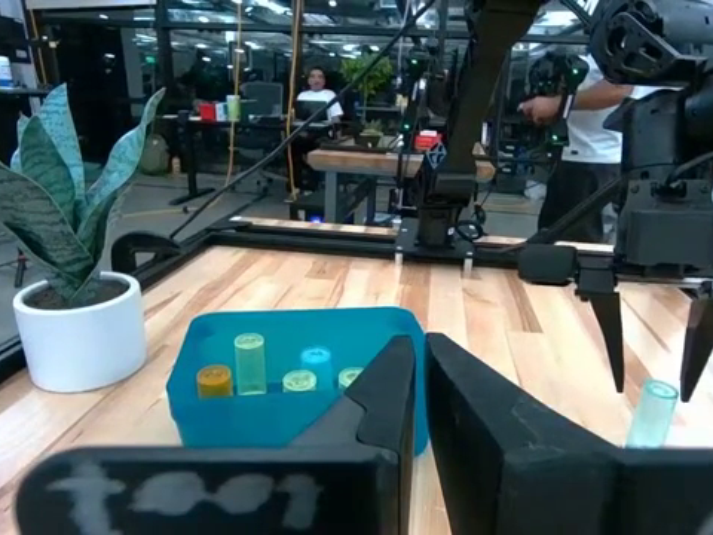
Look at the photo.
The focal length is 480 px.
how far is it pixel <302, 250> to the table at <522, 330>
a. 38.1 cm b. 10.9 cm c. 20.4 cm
a. 38.1 cm
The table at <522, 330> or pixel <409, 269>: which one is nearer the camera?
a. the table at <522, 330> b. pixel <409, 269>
a. the table at <522, 330>
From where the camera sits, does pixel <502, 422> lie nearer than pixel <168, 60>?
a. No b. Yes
b. Yes
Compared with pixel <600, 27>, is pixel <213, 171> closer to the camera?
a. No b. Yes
a. No
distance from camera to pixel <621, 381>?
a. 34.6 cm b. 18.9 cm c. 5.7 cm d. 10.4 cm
a. 34.6 cm
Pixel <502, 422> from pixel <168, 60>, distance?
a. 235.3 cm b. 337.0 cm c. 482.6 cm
c. 482.6 cm
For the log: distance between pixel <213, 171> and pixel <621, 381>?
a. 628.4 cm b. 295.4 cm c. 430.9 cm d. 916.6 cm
c. 430.9 cm
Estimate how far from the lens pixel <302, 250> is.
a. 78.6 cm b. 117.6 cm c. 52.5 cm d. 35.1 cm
a. 78.6 cm
